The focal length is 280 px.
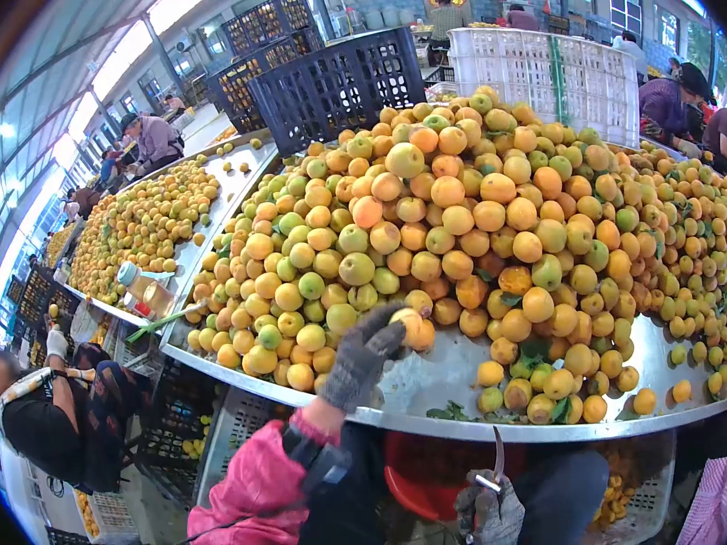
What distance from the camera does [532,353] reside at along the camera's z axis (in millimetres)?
390

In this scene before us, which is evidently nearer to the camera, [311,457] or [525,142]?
[311,457]

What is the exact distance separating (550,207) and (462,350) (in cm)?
28.6

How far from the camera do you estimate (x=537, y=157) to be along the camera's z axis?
0.40m

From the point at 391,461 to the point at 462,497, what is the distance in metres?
0.29

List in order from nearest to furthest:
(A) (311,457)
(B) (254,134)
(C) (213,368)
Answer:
(A) (311,457) → (C) (213,368) → (B) (254,134)

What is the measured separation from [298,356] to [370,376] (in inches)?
8.33

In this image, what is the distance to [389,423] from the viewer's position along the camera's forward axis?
1.169ft

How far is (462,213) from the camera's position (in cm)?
38.8

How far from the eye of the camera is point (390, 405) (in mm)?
417

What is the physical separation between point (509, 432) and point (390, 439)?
0.34 meters

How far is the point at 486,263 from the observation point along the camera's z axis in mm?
411

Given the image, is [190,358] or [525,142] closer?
[525,142]

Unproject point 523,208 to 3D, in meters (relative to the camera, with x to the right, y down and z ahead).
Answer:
(0.233, -0.099, 0.357)

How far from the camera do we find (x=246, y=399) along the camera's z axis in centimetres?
70.2

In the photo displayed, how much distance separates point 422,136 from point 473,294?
265mm

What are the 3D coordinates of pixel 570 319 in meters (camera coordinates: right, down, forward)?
(0.299, 0.064, 0.320)

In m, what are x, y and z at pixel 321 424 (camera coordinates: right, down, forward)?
(-0.050, 0.169, 0.277)

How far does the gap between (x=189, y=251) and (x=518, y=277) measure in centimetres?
95.6

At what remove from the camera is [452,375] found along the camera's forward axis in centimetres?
42.1

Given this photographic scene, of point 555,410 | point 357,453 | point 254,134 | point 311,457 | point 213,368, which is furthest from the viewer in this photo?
point 254,134

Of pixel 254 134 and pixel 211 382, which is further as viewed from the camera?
pixel 254 134

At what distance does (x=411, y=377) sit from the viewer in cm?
43.8
